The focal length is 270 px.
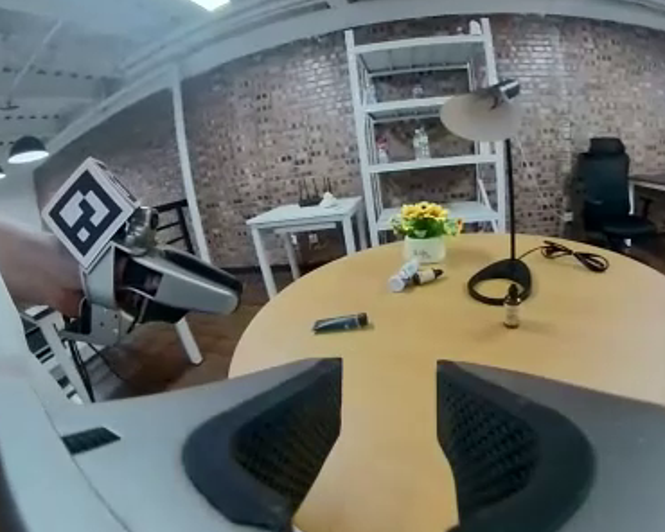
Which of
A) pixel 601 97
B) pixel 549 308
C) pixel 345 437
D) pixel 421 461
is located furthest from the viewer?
pixel 601 97

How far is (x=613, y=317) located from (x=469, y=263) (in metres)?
0.404

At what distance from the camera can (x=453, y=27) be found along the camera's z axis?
1696 mm

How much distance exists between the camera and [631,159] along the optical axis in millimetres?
1505

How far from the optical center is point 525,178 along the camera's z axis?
1.985 meters

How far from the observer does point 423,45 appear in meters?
1.411

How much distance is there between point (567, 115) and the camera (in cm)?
163.3

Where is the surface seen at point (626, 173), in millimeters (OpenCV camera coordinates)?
(2429, -706, 1350)

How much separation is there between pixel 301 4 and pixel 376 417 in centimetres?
289.2

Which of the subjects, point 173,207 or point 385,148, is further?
point 173,207

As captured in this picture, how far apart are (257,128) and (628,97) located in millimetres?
3851

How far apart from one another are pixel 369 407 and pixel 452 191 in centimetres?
233.0

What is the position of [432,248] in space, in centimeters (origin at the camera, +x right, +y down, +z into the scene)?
(28.4, -4.5, 74.1)

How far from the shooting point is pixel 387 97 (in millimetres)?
2130

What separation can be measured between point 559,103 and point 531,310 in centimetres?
253.7

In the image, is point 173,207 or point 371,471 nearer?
point 371,471

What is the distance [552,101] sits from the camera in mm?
1637

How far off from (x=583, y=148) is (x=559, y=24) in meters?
1.256

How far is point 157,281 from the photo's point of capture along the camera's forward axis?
0.801ft

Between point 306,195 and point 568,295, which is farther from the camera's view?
point 306,195

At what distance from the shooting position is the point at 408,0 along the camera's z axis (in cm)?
170.7

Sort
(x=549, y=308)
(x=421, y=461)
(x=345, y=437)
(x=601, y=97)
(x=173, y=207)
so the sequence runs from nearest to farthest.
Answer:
(x=421, y=461) < (x=345, y=437) < (x=549, y=308) < (x=601, y=97) < (x=173, y=207)

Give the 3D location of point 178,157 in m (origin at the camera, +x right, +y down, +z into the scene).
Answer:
(-1.961, -1.268, 3.110)
